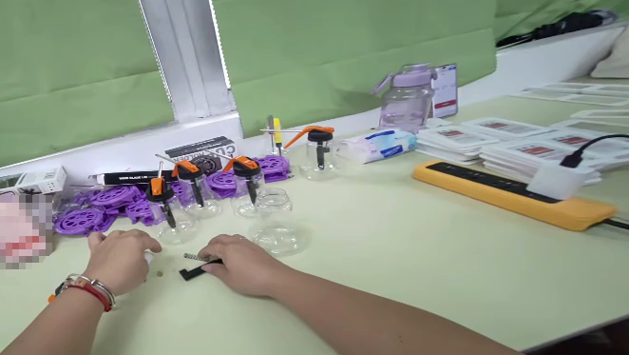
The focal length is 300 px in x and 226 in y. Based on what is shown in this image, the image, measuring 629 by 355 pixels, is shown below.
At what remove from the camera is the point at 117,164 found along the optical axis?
58.0 centimetres

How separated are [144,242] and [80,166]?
386 mm

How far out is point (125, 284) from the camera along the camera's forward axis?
0.271 m

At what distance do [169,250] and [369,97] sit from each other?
67.9 centimetres

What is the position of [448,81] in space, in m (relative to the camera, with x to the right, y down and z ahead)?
(0.288, -0.296, 0.907)

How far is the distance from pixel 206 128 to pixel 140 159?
0.605 feet

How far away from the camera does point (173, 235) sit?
471 millimetres

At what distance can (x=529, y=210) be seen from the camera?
20.89 inches

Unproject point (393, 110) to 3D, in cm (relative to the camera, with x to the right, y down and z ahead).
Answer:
(16.3, -20.1, 82.6)

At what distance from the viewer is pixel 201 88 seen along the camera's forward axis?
0.680 meters

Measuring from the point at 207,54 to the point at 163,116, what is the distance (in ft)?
0.664

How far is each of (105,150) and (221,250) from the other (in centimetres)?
42.9

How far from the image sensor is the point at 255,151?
2.431 feet

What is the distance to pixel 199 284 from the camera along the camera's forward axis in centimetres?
37.3

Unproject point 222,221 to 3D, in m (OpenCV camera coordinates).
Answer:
(-0.149, 0.101, 0.510)

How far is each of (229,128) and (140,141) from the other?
211 mm

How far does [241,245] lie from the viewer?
1.231ft

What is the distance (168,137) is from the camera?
63.6 centimetres
